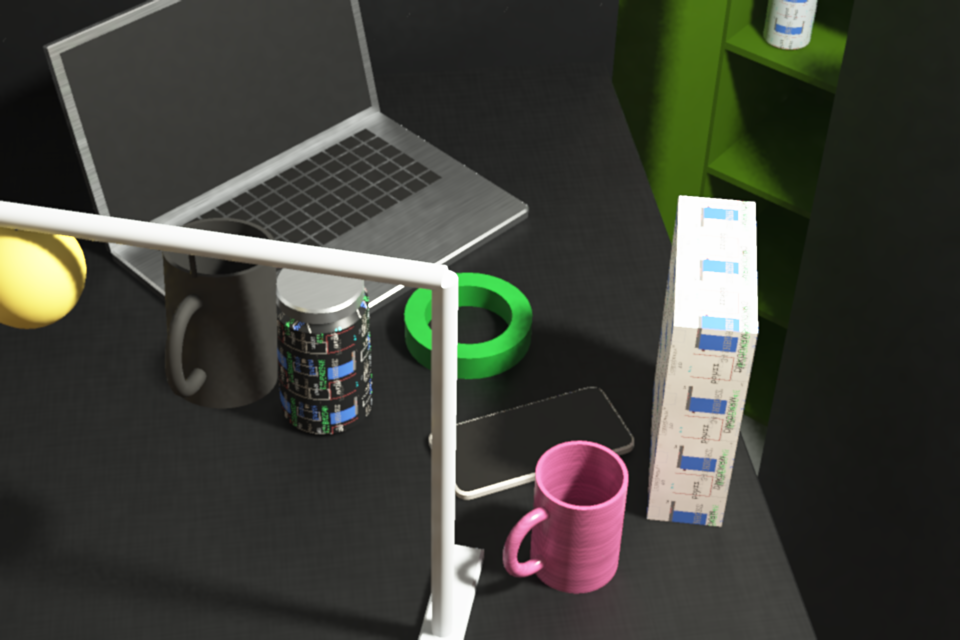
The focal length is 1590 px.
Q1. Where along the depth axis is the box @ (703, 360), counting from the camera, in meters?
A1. 1.11 m.

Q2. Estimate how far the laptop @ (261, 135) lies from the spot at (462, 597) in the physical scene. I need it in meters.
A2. 0.56 m.

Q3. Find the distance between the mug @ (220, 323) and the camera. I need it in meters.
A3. 0.97 m.

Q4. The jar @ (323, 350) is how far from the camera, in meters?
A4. 1.22 m.

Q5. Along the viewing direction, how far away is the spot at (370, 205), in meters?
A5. 1.50 m.

